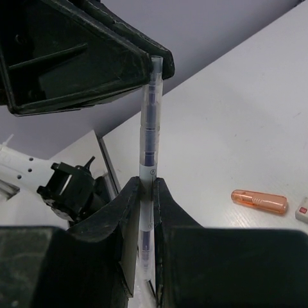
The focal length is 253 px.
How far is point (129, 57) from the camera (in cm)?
10.9
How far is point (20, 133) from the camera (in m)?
0.668
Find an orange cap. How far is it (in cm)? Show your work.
Position in the image: (259, 201)
Endpoints: (232, 193), (287, 207)
Size in the image = √((287 − 232)² + (207 − 193)²) = 57 px
Actual size ≈ 8.4 cm
Depth = focal length × actual size ÷ size in the image = 253 × 8.4 ÷ 57 = 37.3 cm
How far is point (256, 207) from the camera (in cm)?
39.5
